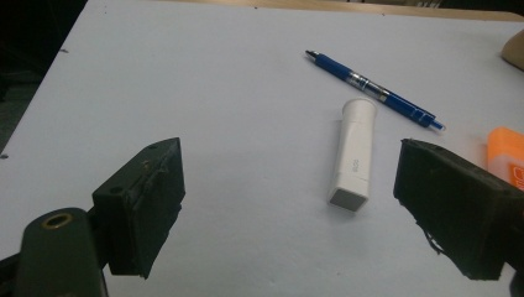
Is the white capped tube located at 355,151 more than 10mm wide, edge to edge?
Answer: Yes
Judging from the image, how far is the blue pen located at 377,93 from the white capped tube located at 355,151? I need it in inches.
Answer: My estimate is 4in.
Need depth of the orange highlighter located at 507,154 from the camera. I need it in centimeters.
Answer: Roughly 20cm from the viewpoint.
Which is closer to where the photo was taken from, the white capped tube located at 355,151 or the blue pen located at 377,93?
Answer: That would be the white capped tube.
